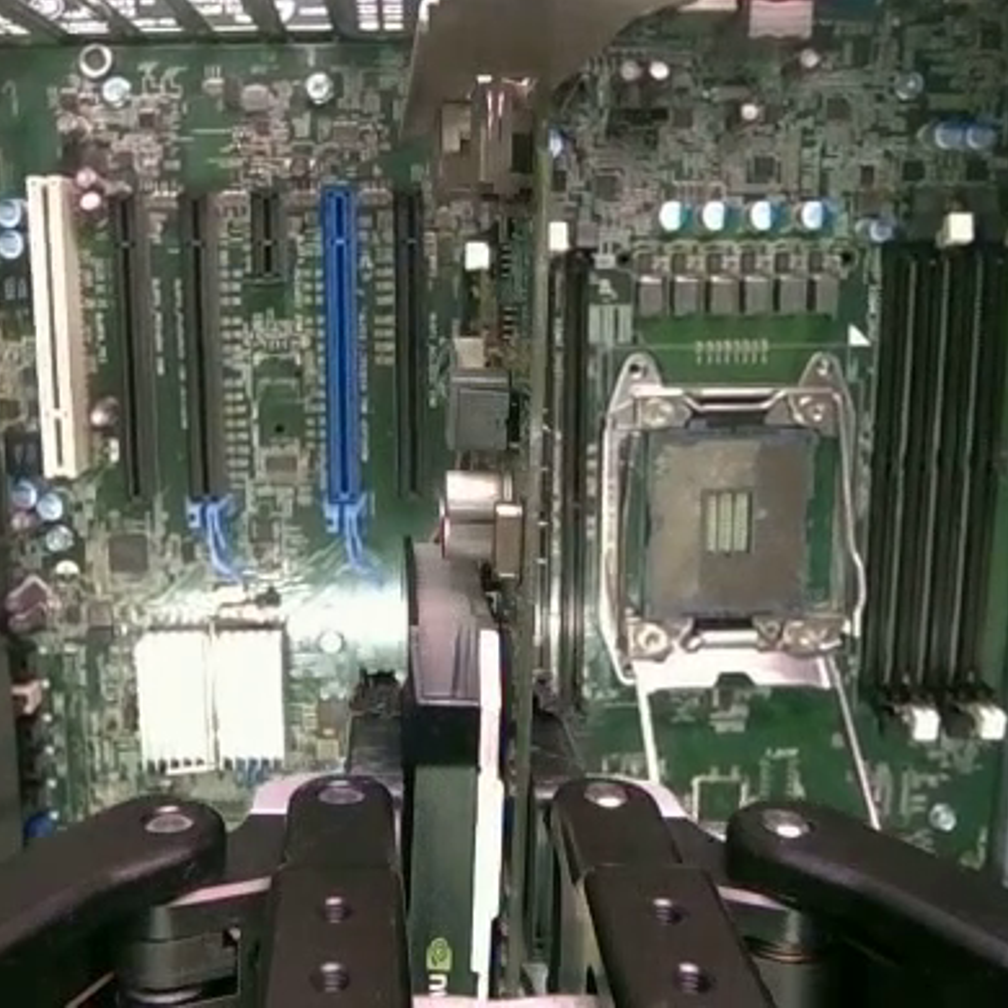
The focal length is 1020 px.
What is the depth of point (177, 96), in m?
0.293
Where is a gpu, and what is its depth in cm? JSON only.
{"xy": [461, 657], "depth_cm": 13.1}
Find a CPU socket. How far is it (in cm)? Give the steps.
Position in the image: (730, 520)
Edges: (728, 386), (728, 673)
Apparent span = 673 − 386 = 287 px
Real span ≈ 8.7 cm
Depth = focal length × real span ÷ apparent span = 1020 × 8.7 ÷ 287 = 30.9 cm
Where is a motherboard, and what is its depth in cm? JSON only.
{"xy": [267, 233], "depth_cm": 28.9}
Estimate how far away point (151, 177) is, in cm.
29.5
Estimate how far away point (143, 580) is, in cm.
31.1
